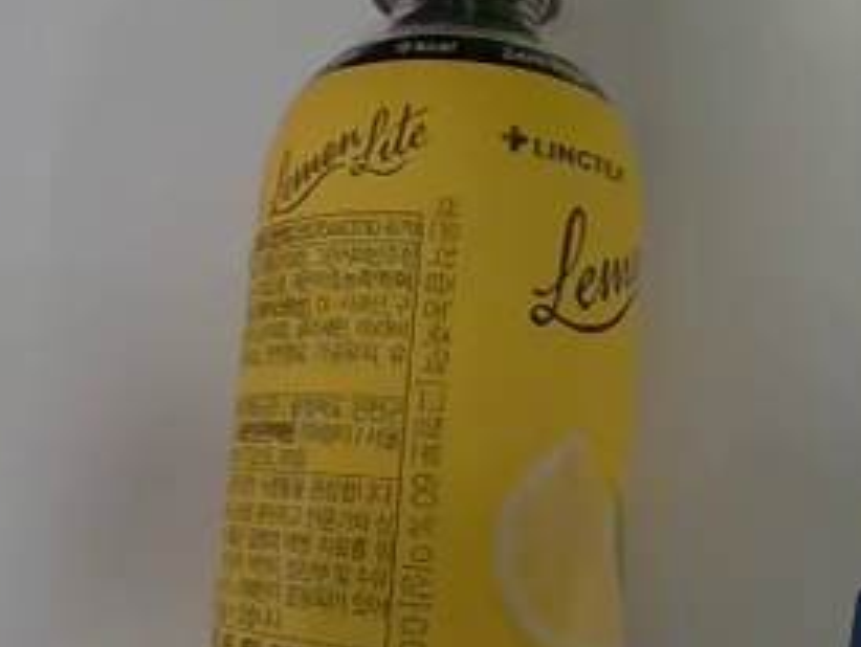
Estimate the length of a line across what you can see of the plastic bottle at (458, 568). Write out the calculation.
Physical size ≈ 5.9 cm
Edge pixels: (221, 554), (622, 579)
Size in pixels = √((622 - 221)² + (579 - 554)²) = 402 px
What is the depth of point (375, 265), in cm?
17.5
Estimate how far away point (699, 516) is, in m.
0.220
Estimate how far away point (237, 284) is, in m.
0.246
